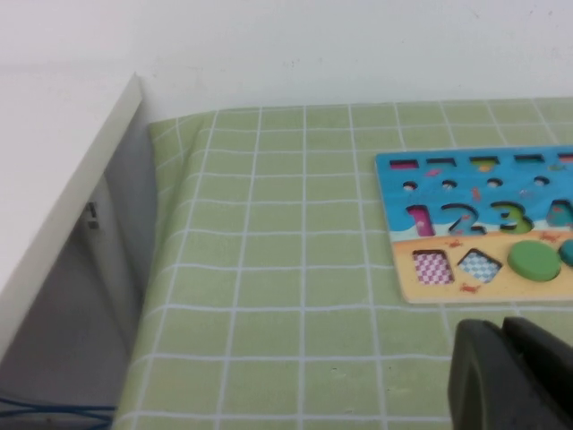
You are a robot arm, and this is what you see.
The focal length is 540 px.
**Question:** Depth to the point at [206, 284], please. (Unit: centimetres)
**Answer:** 39.6 centimetres

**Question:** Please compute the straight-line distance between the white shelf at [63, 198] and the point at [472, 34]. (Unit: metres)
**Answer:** 0.423 metres

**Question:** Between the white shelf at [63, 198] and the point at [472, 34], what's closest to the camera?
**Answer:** The white shelf at [63, 198]

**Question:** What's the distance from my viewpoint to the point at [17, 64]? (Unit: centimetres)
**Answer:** 59.7 centimetres

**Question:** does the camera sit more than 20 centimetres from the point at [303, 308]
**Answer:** Yes

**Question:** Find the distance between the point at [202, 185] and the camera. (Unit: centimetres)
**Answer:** 49.3 centimetres

